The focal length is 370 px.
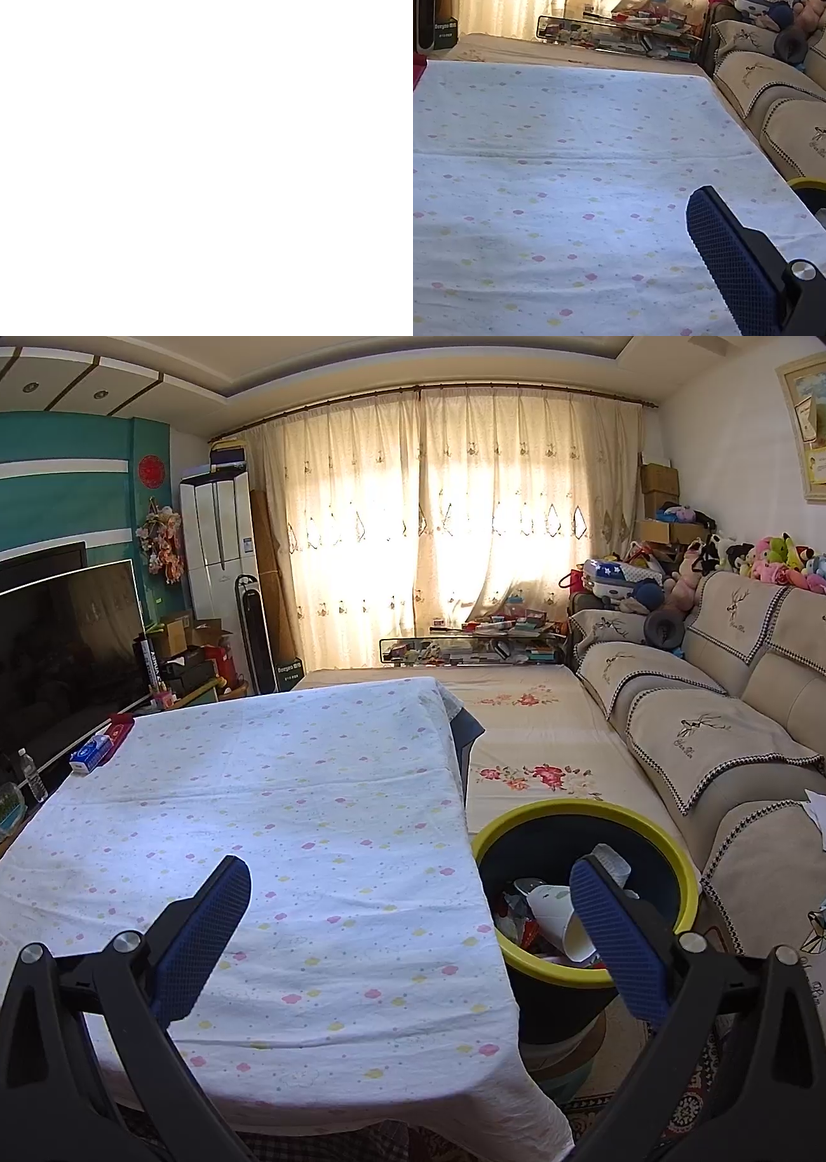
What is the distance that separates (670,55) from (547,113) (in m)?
2.33

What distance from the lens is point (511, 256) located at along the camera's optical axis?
1.010 feet

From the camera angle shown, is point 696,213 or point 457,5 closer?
point 696,213

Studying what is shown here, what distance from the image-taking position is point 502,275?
29.0cm

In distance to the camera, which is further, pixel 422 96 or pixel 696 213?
pixel 422 96

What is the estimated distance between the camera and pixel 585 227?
36.0cm

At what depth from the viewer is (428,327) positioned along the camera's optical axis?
23.2 centimetres

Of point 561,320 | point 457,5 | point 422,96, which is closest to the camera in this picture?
point 561,320

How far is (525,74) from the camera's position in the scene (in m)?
0.59

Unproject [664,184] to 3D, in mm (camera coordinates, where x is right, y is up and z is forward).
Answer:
(54, -20, 445)

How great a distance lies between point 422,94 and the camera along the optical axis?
493mm

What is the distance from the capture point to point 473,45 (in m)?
2.32

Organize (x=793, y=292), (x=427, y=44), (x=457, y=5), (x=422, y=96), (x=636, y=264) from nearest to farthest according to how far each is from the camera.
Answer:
(x=793, y=292) < (x=636, y=264) < (x=422, y=96) < (x=427, y=44) < (x=457, y=5)

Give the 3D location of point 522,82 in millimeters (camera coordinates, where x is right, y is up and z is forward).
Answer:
(-159, 138, 574)

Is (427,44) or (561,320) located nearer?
(561,320)

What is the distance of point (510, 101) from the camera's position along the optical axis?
533 mm

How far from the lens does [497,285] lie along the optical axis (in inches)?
11.07

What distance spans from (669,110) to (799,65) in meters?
2.04

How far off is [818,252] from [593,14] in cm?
282.2

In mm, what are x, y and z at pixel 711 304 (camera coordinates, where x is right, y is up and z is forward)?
(87, -124, 311)

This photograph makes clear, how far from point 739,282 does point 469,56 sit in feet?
7.71

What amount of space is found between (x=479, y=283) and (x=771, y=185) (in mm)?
391

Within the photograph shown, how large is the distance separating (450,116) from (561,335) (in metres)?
0.34
